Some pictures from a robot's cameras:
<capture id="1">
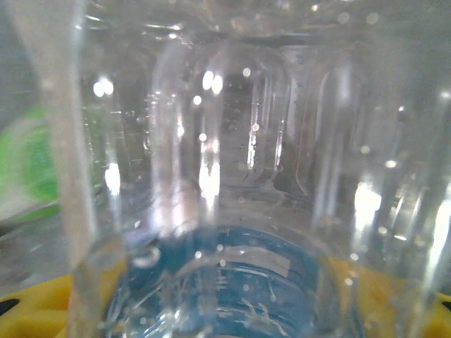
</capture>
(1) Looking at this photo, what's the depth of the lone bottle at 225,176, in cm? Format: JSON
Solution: {"answer_cm": 18.2}
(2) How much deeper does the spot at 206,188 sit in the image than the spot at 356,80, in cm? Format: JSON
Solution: {"answer_cm": 3.3}
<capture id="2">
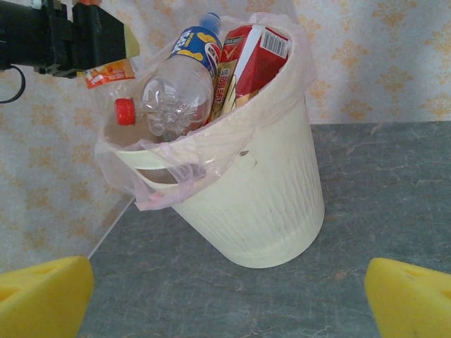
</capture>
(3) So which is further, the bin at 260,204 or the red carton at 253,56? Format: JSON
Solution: {"answer": "bin"}
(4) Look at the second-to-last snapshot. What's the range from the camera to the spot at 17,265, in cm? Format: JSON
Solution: {"answer_cm": 18.4}
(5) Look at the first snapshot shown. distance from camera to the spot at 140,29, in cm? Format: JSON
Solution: {"answer_cm": 19.2}
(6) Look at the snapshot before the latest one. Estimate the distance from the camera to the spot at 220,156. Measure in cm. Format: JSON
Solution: {"answer_cm": 18.2}
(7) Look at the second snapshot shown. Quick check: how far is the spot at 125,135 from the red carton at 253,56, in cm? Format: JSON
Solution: {"answer_cm": 17.7}
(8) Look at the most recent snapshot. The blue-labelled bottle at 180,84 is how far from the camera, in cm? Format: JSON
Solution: {"answer_cm": 24.0}
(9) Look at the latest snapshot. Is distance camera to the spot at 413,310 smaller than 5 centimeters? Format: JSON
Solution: {"answer": false}
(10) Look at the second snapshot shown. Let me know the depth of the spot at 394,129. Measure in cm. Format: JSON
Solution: {"answer_cm": 54.5}
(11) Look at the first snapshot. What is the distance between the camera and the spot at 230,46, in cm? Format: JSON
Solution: {"answer_cm": 17.2}
